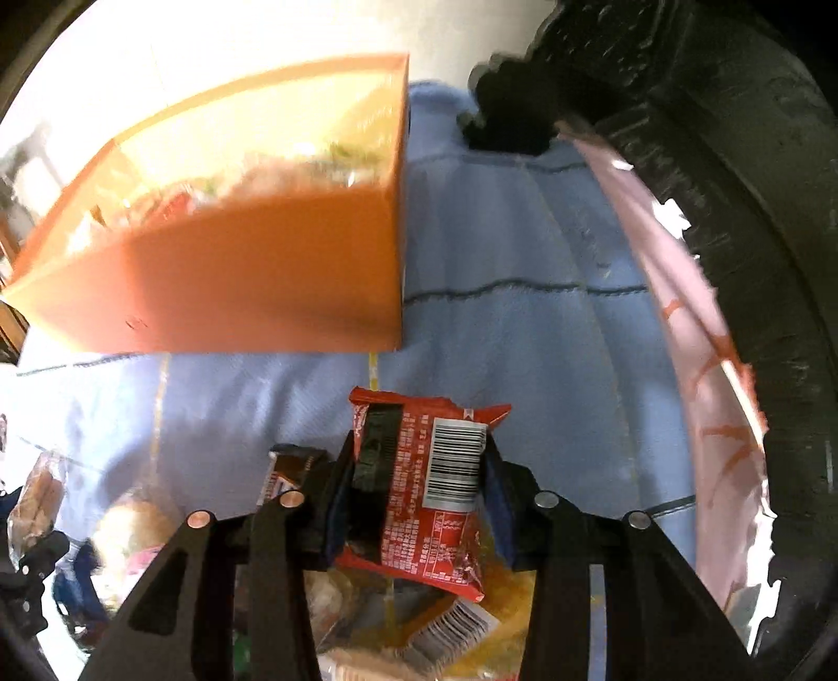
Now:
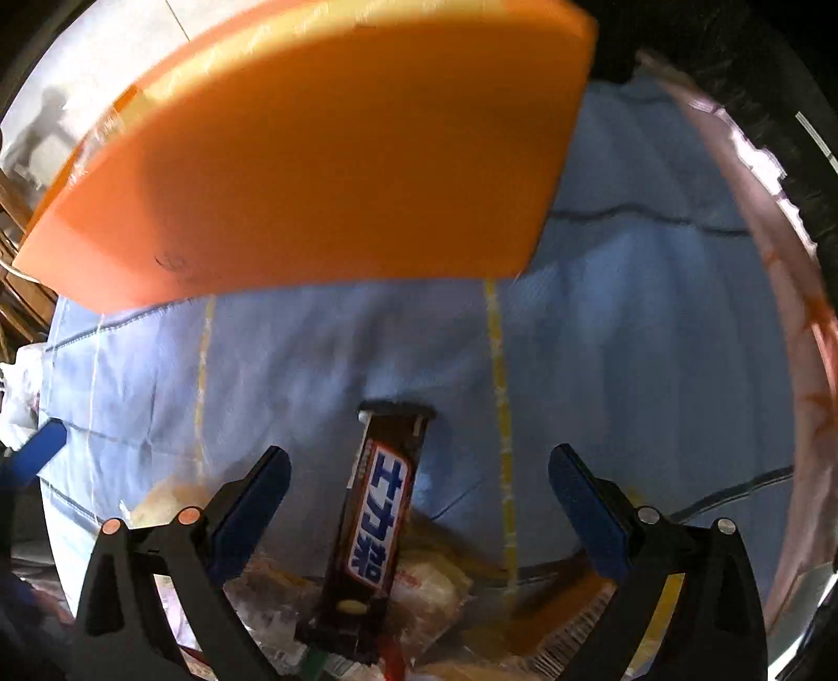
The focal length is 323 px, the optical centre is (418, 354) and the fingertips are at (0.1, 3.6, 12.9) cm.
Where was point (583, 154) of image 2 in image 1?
[476, 233]
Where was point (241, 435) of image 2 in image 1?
[186, 465]
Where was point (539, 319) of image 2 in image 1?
[409, 383]
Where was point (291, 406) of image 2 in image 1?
[223, 444]
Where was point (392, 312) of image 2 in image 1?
[298, 378]
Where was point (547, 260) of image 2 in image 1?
[424, 334]
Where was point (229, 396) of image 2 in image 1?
[178, 434]
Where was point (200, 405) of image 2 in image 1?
[156, 440]
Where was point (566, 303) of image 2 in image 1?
[436, 369]
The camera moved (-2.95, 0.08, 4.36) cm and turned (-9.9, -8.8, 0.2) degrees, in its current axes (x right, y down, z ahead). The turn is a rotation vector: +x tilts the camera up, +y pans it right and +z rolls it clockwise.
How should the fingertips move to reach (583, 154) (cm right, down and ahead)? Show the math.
In image 1: (476, 233)
Lens distortion: too large to triangulate
Depth ≈ 15.8 cm
Right of the camera ≈ 10.7 cm
Down from the camera ≈ -12.9 cm
Offset = (right, down, depth) - fingertips = (10.7, -12.9, 15.8) - (0.1, 3.6, 12.9) = (10.6, -16.5, 2.9) cm
If I closed now, would that point be between the fingertips? no
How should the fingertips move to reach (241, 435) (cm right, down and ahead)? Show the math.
In image 1: (186, 465)
Lens distortion: too large to triangulate
Depth ≈ 14.1 cm
Right of the camera ≈ -8.8 cm
Down from the camera ≈ 4.0 cm
Offset = (right, down, depth) - fingertips = (-8.8, 4.0, 14.1) - (0.1, 3.6, 12.9) = (-8.9, 0.4, 1.2) cm
If I closed now, would that point be between the fingertips? no
